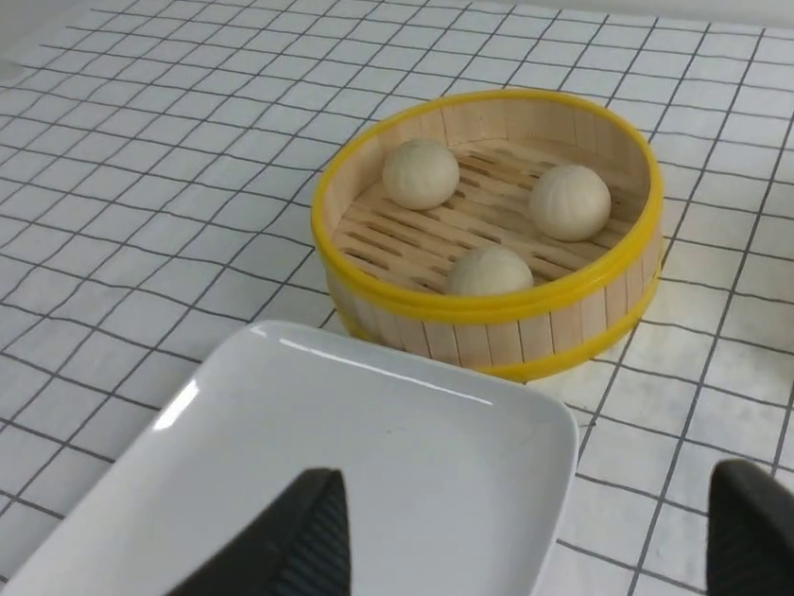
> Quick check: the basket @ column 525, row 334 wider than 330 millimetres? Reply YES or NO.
NO
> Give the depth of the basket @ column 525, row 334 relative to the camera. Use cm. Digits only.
47.6
